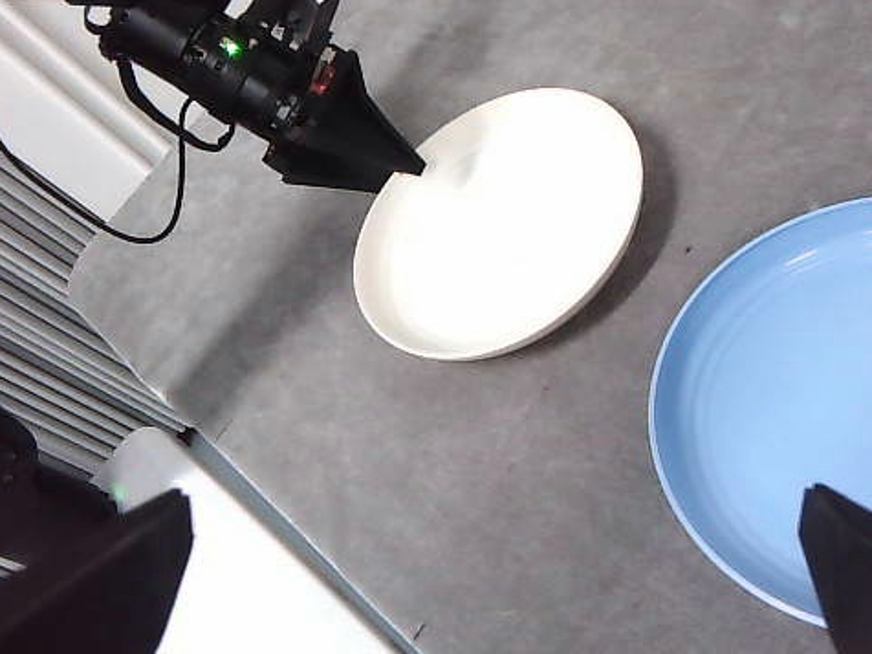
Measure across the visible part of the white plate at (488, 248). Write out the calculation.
Actual size ~ 19.4 cm
Edge pixels: (388, 339), (616, 111)
Size in pixels = sqrt((616 - 388)**2 + (339 - 111)**2) = 322 px
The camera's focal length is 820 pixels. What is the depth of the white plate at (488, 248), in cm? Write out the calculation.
Distance = focal length * actual size / size in pixels = 820 * 19.4 / 322 = 49.4 cm
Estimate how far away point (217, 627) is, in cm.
48.3
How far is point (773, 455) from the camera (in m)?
0.37
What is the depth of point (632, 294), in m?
0.46
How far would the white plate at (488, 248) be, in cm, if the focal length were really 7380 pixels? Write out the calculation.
Distance = focal length * actual size / size in pixels = 7380 * 19.4 / 322 = 444.6 cm
